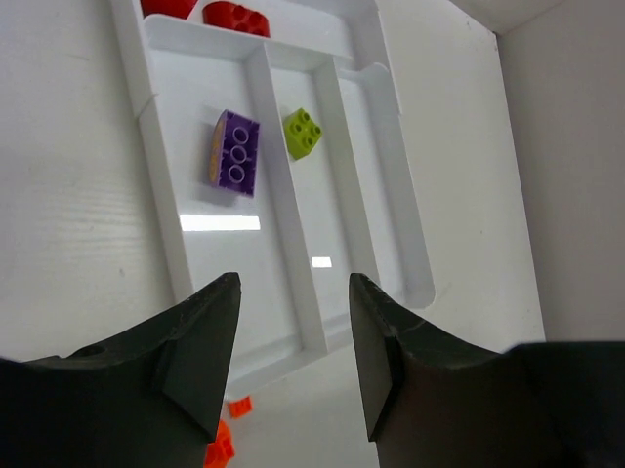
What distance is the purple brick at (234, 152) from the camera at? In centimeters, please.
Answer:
About 29.8 cm.
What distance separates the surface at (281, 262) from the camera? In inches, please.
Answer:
About 13.0 in.
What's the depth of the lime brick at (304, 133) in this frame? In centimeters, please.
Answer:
About 34.2 cm.
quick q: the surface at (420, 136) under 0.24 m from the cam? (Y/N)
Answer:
N.
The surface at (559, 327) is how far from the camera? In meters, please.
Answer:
About 0.686 m.
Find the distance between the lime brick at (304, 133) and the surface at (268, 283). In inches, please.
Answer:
About 5.4 in.
